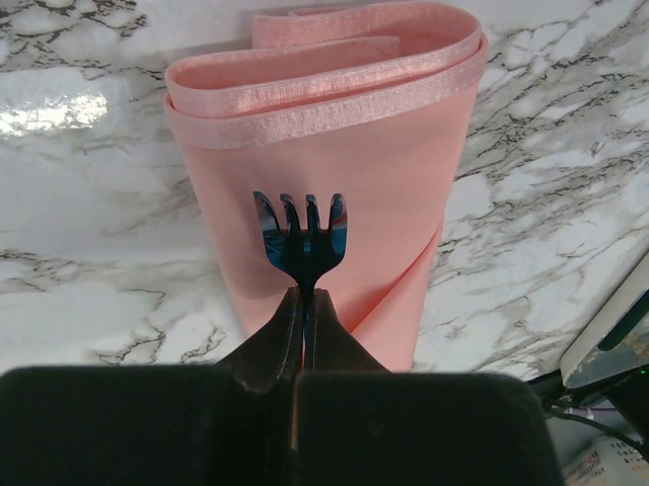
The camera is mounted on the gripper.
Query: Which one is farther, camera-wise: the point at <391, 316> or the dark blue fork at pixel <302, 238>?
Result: point at <391, 316>
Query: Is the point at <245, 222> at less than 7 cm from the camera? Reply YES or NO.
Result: NO.
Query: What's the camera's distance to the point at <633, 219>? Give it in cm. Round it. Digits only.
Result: 25
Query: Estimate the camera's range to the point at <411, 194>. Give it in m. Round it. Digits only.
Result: 0.14
